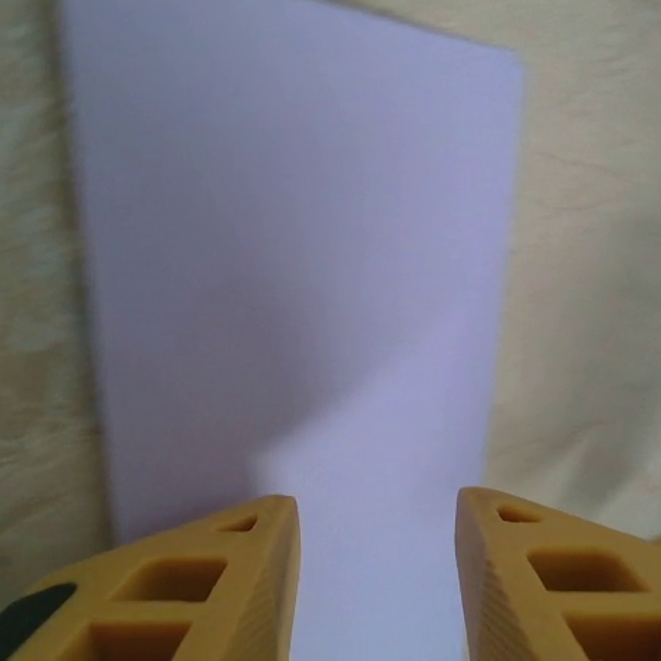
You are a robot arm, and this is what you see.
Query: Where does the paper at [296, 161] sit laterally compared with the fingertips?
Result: 1.2 centimetres left.
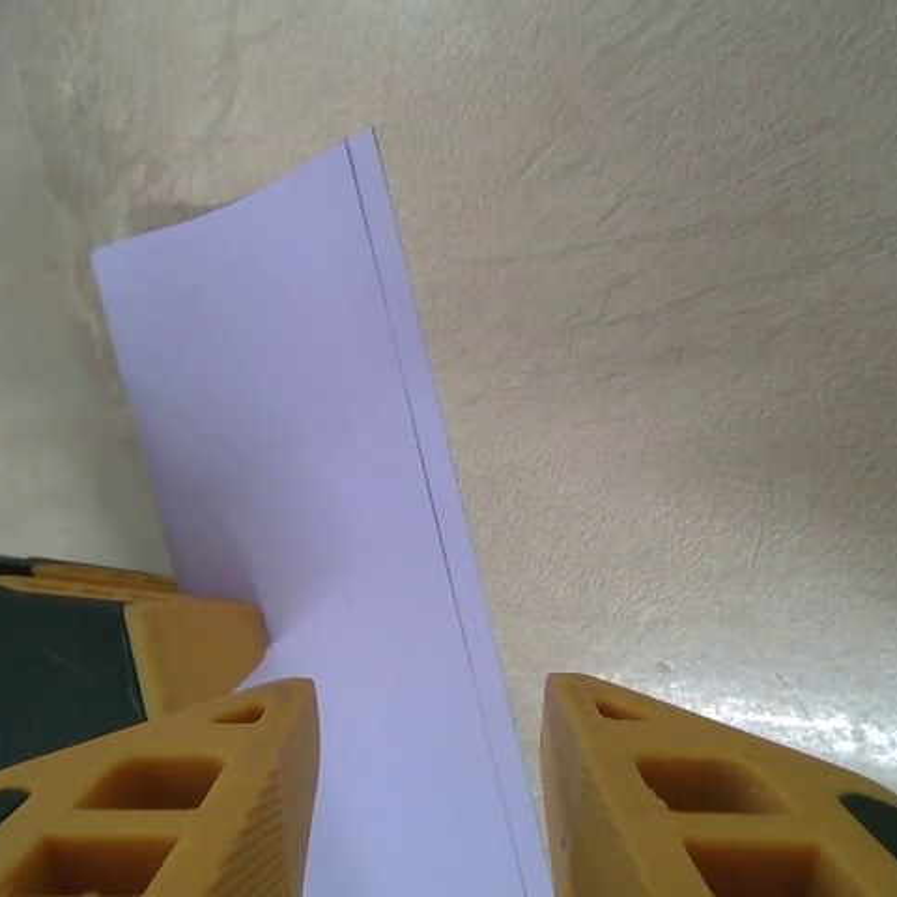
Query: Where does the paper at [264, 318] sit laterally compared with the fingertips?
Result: 4.2 centimetres left.
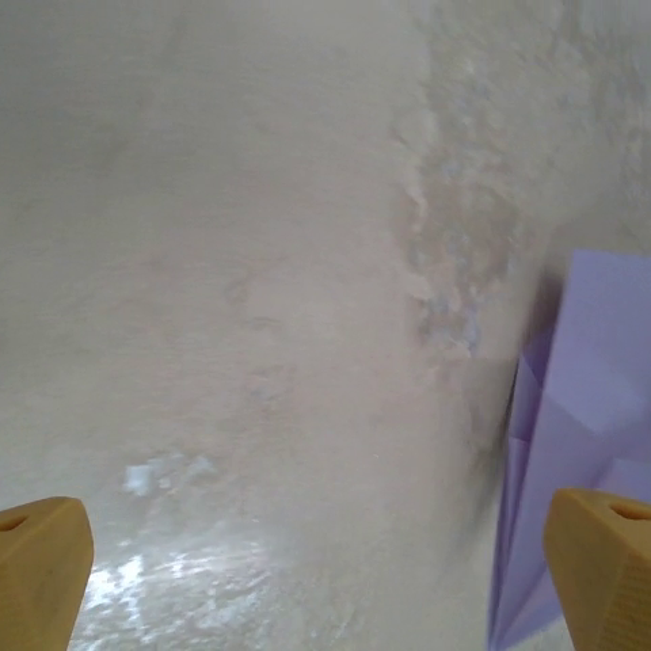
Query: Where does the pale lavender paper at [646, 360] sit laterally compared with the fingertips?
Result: 15.8 centimetres right.
